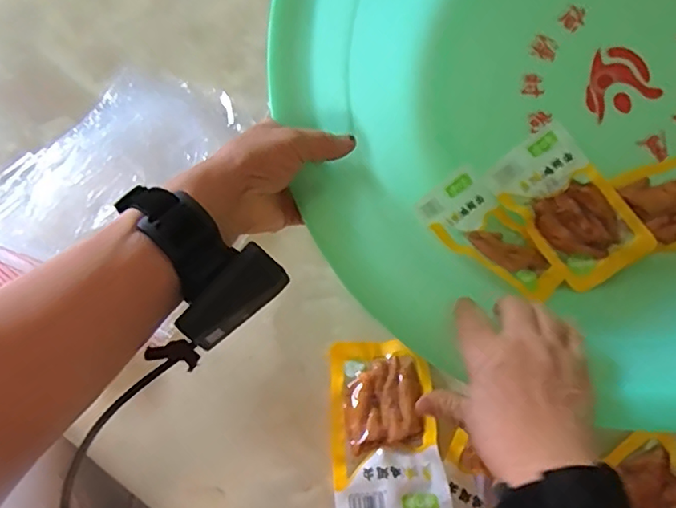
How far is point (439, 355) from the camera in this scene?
43.1 cm

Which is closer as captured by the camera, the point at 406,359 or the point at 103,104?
the point at 406,359

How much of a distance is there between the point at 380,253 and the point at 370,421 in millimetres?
132

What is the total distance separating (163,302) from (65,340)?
63 millimetres

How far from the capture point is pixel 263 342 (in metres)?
0.48

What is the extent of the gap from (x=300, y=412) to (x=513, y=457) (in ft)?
0.64

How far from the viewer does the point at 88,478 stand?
501 millimetres

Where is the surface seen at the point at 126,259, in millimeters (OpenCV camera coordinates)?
(-119, 3, 313)

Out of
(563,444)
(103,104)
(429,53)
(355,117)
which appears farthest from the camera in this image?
(103,104)

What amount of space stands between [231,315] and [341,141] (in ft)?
0.49

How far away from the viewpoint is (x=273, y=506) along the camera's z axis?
0.41m

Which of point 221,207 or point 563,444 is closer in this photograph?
point 563,444

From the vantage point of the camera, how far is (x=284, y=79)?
1.338 feet

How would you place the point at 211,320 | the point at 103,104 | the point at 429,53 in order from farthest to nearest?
the point at 103,104
the point at 429,53
the point at 211,320

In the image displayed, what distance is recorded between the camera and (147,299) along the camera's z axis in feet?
1.05

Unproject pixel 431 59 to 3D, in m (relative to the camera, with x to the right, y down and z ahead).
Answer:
(0.088, -0.185, 0.536)

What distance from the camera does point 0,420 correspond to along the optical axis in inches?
10.65

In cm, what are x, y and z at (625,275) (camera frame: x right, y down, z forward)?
(25.2, 1.9, 49.4)

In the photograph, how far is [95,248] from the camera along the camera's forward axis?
31.7 centimetres

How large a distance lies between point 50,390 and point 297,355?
0.728 feet

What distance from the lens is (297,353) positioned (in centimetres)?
47.8

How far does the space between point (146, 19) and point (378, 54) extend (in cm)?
35.7

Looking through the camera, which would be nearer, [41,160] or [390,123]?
[390,123]
